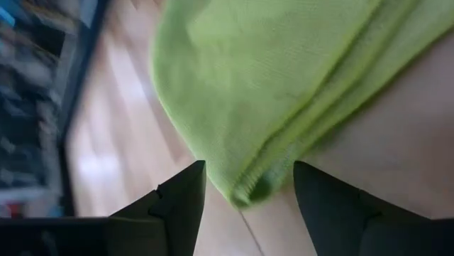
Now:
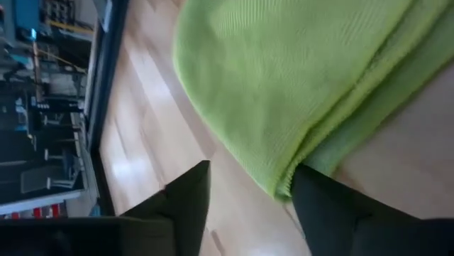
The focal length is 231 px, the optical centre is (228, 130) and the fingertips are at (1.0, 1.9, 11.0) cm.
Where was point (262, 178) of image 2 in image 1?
[221, 182]
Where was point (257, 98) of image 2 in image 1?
[223, 105]
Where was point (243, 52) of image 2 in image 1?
[215, 62]
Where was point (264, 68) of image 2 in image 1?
[232, 78]
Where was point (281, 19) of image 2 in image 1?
[251, 33]
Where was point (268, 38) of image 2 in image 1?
[239, 50]
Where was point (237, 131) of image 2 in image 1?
[201, 133]
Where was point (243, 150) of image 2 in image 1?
[204, 155]
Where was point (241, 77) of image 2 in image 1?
[211, 84]
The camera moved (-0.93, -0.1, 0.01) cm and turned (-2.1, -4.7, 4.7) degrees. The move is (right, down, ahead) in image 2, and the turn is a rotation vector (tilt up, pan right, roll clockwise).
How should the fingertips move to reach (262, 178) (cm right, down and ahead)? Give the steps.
In image 1: (221, 182)
Lens distortion: small
With the camera's turn undone = (221, 182) rotated by (2.1, 4.7, -4.7) degrees = (244, 173)
Parallax in x = 244 - 262 = -18 px
Pixels from centre = 244 - 228 = 16 px
Depth = (focal length × move right - pixels from centre × move ahead) / parallax = (231 × (-0.93) - 16 × 0.01) / (-18) = (-214.83 - 0.16) / (-18) = -214.99 / (-18) = 11.9 cm
Right of the camera = (x - centre x) × depth / focal length = (262 - 228) × 11.9 / 231 = 1.8 cm
Down from the camera = (y - centre y) × depth / focal length = (178 - 130) × 11.9 / 231 = 2.5 cm
Offset = (right, down, depth) - fingertips = (1.8, 2.5, 11.9) - (1.0, 1.9, 11.0) = (0.8, 0.6, 0.9) cm
Would the fingertips close on that exact spot? maybe
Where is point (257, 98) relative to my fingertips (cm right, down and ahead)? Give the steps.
In image 1: (223, 105)
Lens distortion: small
With the camera's turn undone = (223, 105) rotated by (2.1, 4.7, -4.7) degrees = (240, 96)
Parallax in x = 240 - 257 = -17 px
Pixels from centre = 240 - 228 = 12 px
Depth = (focal length × move right - pixels from centre × move ahead) / parallax = (231 × (-0.93) - 12 × 0.01) / (-17) = (-214.83 - 0.12) / (-17) = -214.95 / (-17) = 12.6 cm
Right of the camera = (x - centre x) × depth / focal length = (257 - 228) × 12.6 / 231 = 1.6 cm
Down from the camera = (y - centre y) × depth / focal length = (98 - 130) × 12.6 / 231 = -1.7 cm
Offset = (right, down, depth) - fingertips = (1.6, -1.7, 12.6) - (1.0, 1.9, 11.0) = (0.6, -3.6, 1.6) cm
Would the fingertips close on that exact spot? no
